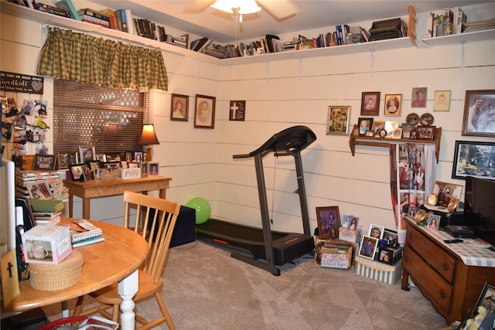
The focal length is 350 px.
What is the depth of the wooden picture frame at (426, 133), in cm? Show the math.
Opposite edges: (416, 132), (434, 132)
True size ~ 17.1 cm
Apparent size = 434 - 416 = 18 px
Depth = focal length * true size / apparent size = 350 * 17.1 / 18 = 332.5 cm
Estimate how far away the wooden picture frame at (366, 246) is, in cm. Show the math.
Opposite edges: (371, 236), (365, 257)
True size ~ 21.4 cm
Apparent size = sqrt((371 - 365)**2 + (257 - 236)**2) = 22 px
Depth = focal length * true size / apparent size = 350 * 21.4 / 22 = 340.5 cm
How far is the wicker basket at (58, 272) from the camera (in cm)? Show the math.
Opposite edges: (29, 280), (83, 263)
True size ~ 20.6 cm
Apparent size = sqrt((83 - 29)**2 + (280 - 263)**2) = 57 px
Depth = focal length * true size / apparent size = 350 * 20.6 / 57 = 126.5 cm
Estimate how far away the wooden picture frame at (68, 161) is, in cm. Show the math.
Opposite edges: (56, 159), (78, 159)
True size ~ 22.1 cm
Apparent size = 78 - 56 = 22 px
Depth = focal length * true size / apparent size = 350 * 22.1 / 22 = 351.6 cm
